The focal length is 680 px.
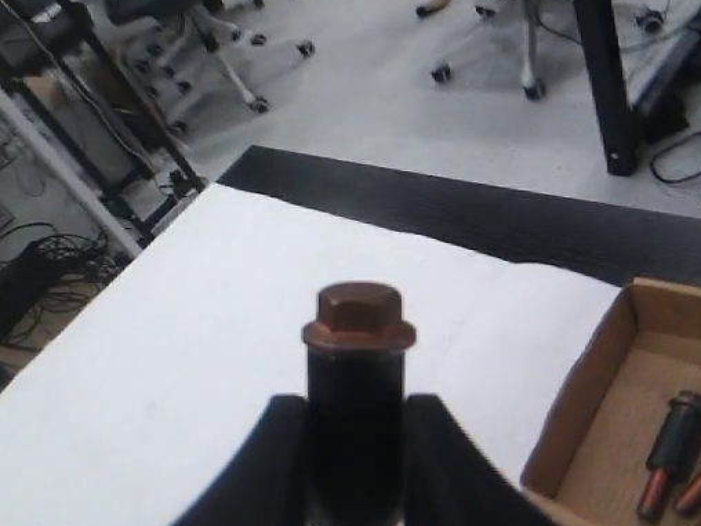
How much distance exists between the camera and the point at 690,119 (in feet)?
4.961

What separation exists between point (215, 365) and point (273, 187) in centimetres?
22.1

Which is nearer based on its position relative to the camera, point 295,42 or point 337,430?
point 337,430

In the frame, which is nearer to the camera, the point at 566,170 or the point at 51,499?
the point at 51,499

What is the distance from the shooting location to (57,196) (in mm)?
2526

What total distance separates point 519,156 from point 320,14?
1.372m

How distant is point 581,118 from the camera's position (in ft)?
5.449

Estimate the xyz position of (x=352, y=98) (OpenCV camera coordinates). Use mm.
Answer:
(7, -528, 2174)

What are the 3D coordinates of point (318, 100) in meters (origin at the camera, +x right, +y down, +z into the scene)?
(-0.108, -0.544, 2.260)

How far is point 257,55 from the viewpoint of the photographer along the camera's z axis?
8.799 ft

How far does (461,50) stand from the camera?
2.094 meters

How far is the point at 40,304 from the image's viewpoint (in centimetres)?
178.1

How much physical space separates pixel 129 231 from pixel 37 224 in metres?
0.560

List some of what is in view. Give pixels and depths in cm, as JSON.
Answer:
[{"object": "box", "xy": [588, 401], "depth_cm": 40.7}]

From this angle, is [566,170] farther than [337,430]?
Yes

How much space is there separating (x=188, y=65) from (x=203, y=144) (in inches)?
21.42

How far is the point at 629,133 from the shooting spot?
1.446 meters

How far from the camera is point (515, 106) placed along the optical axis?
5.897 feet
